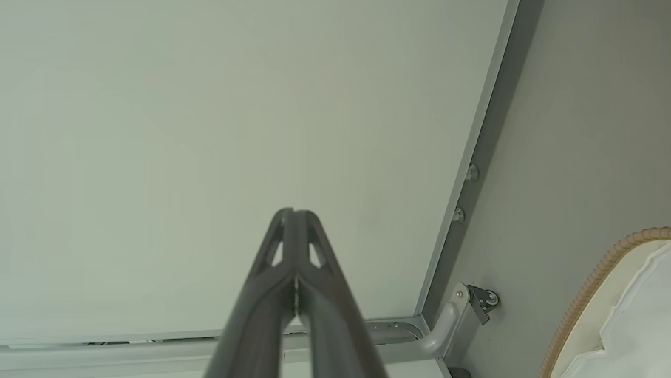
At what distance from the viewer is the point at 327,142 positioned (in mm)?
686

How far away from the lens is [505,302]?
30.31 inches

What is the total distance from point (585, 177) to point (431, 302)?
0.56 meters

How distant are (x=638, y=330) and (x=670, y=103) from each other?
0.27m

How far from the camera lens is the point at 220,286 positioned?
80.4 centimetres

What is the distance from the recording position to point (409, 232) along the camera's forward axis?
84.1 centimetres

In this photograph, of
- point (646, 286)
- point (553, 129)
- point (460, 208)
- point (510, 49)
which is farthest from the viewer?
point (460, 208)

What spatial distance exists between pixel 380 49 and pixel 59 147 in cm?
57.8

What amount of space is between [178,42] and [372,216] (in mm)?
503

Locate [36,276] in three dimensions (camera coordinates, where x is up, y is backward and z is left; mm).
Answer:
(-186, -676, 629)

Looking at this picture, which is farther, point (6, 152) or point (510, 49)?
point (510, 49)

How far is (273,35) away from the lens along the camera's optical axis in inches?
22.51

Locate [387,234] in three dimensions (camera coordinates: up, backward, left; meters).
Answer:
(-0.101, -0.831, -0.114)

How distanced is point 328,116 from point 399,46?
6.43 inches

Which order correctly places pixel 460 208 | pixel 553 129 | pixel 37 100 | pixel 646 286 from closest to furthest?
1. pixel 646 286
2. pixel 37 100
3. pixel 553 129
4. pixel 460 208

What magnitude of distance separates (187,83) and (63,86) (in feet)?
0.66

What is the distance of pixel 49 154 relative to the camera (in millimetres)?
567

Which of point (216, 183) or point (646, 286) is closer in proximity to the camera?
point (646, 286)

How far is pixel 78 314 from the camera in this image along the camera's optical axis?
75.3 cm

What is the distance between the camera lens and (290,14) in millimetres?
562

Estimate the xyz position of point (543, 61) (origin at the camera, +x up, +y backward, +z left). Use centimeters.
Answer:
(21.6, -66.0, -35.0)

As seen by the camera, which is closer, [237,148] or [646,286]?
[646,286]

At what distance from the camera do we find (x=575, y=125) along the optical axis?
0.60 m
